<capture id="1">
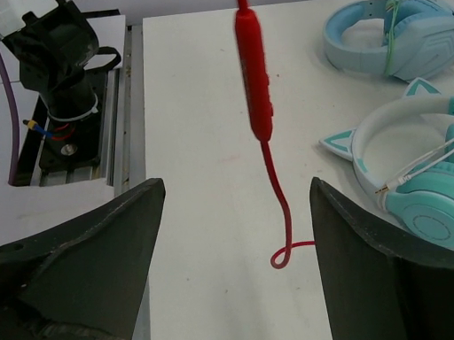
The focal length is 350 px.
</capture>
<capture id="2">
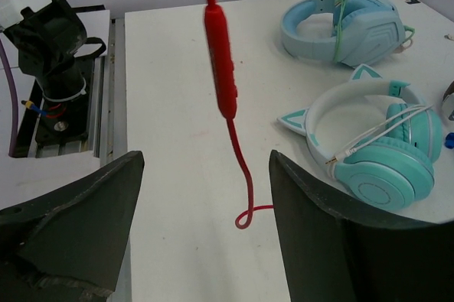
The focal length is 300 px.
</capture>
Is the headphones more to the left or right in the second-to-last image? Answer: right
